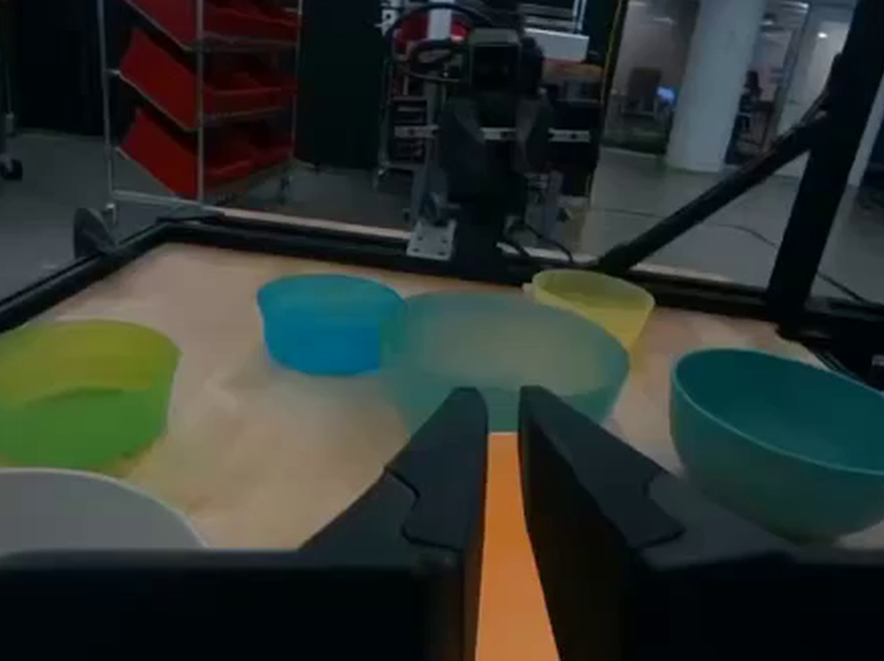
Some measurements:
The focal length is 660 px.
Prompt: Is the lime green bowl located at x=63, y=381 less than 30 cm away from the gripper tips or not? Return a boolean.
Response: false

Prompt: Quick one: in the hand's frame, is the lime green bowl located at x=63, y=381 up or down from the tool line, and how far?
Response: down: 14.1 cm

